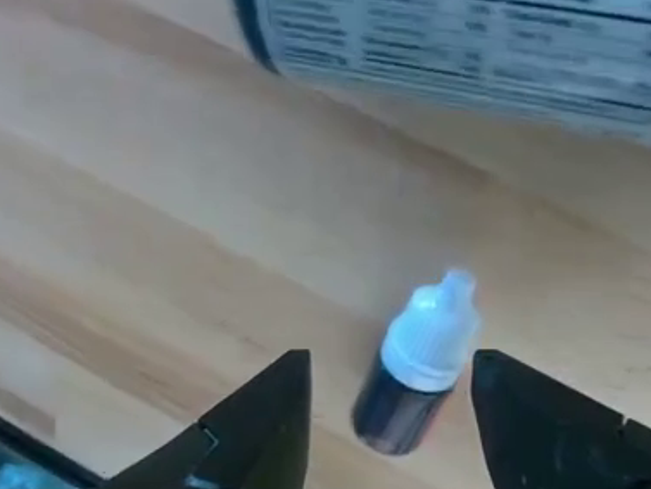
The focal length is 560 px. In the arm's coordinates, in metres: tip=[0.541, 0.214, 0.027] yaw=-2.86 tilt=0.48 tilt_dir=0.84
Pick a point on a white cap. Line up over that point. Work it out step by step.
White cap: at (413, 367)
Spot straight below the gripper: (412, 367)
Offset right in the picture ≈ 0.000 m
Offset up in the picture ≈ 0.000 m
Picture right, in the arm's axes = (cos(yaw), sin(yaw)) = (cos(-2.86), sin(-2.86)) = (-0.961, -0.278)
Picture up, in the arm's axes = (-sin(yaw), cos(yaw)) = (0.278, -0.961)
Move = offset right · picture right + offset up · picture up = 0.000 · (-0.961, -0.278) + 0.000 · (0.278, -0.961) = (0.000, 0.000) m
Goal = tip + move = (0.541, 0.214) + (0.000, 0.000) = (0.541, 0.214) m
Length of the move = √(0.000² + 0.000²) = 0.000 m
Lined up to begin with (within 0.02 m)? 0.000 < 0.02, so yes
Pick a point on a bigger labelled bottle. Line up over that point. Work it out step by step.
Bigger labelled bottle: at (562, 54)
Spot straight below the gripper: (412, 367)
Offset right in the picture ≈ 0.017 m
Offset up in the picture ≈ 0.063 m
Picture right, in the arm's axes = (cos(yaw), sin(yaw)) = (cos(-2.86), sin(-2.86)) = (-0.961, -0.278)
Picture up, in the arm's axes = (-sin(yaw), cos(yaw)) = (0.278, -0.961)
Move = offset right · picture right + offset up · picture up = 0.017 · (-0.961, -0.278) + 0.063 · (0.278, -0.961) = (0.001, -0.065) m
Goal = tip + move = (0.541, 0.214) + (0.001, -0.065) = (0.542, 0.149) m
Length of the move = √(0.001² + (-0.065)²) = 0.065 m
Lined up to begin with (within 0.02 m)? 0.065 ≥ 0.02, so no
